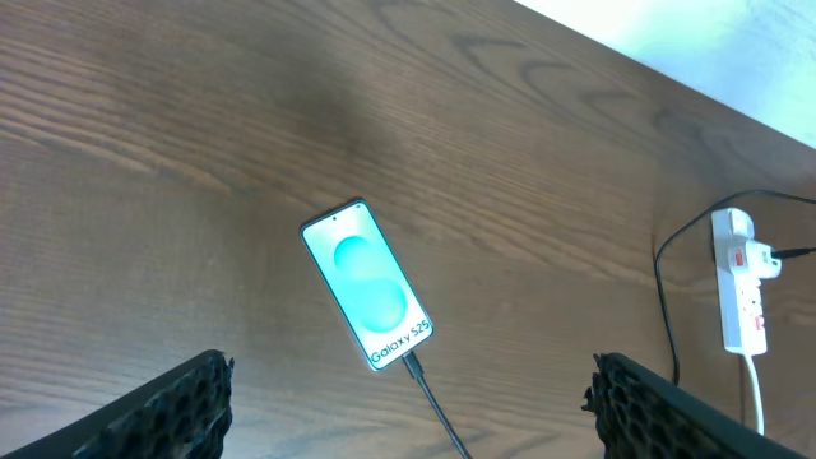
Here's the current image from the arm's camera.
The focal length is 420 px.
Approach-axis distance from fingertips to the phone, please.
24.5 centimeters
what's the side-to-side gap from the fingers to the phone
Left by 3.3 centimeters
